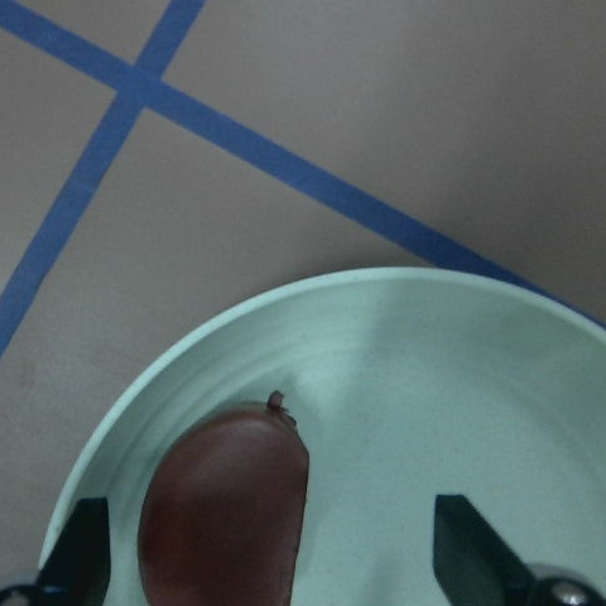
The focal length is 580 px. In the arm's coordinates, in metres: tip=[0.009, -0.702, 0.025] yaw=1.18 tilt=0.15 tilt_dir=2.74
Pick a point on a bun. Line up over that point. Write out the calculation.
Bun: at (222, 510)
Spot straight below the gripper: (268, 514)
Offset right in the image ≈ -0.012 m
Offset up in the image ≈ 0.007 m
Image right, in the arm's axes = (cos(yaw), sin(yaw)) = (cos(1.18), sin(1.18)) = (0.381, 0.925)
Image up, in the arm's axes = (-sin(yaw), cos(yaw)) = (-0.925, 0.381)
Move = offset right · image right + offset up · image up = -0.012 · (0.381, 0.925) + 0.007 · (-0.925, 0.381) = (-0.011, -0.008) m
Goal = tip + move = (0.009, -0.702) + (-0.011, -0.008) = (-0.002, -0.710) m
Distance to move = √((-0.011)² + (-0.008)²) = 0.014 m
Lined up to begin with (within 0.02 m)? 0.014 < 0.02, so yes
